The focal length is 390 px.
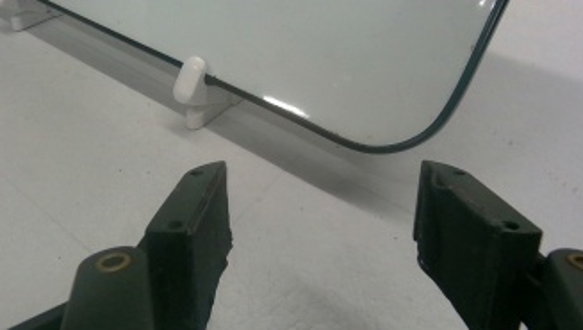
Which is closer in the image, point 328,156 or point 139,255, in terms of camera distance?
point 139,255

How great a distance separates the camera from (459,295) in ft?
0.272

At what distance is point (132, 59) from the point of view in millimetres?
243

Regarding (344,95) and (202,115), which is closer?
(344,95)

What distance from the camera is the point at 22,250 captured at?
15.4 cm

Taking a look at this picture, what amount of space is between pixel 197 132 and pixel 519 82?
0.192 metres

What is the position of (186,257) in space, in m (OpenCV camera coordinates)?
(-0.019, 0.017, 0.070)

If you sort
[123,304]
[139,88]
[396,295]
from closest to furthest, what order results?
[123,304], [396,295], [139,88]

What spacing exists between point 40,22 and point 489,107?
301mm

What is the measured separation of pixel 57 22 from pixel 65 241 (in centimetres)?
19.0

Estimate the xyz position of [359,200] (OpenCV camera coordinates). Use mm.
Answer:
(30, 16, 174)

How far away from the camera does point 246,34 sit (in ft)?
0.579

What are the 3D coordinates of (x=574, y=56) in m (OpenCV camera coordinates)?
(0.185, -0.071, 0.254)

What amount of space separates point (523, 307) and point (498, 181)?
0.126 metres

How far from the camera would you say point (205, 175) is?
9.1 cm

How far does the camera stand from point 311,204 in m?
0.173

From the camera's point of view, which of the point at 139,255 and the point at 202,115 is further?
the point at 202,115

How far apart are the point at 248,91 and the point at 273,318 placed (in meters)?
0.098

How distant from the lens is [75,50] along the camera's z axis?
249 mm

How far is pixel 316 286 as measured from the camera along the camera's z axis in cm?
14.7

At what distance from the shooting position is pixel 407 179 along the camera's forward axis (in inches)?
7.21

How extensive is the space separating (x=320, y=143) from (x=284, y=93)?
38mm

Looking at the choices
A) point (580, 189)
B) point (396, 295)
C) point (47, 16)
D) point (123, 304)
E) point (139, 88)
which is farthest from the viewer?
point (47, 16)
